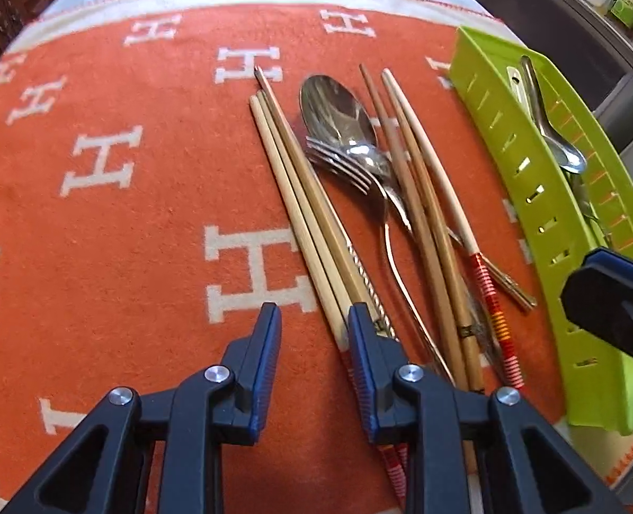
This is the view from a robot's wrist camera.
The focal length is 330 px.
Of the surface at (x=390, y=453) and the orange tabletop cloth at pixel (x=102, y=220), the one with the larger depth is the orange tabletop cloth at pixel (x=102, y=220).
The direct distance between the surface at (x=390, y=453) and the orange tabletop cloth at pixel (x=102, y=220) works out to 168 mm.
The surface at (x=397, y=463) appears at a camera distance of 112 mm.
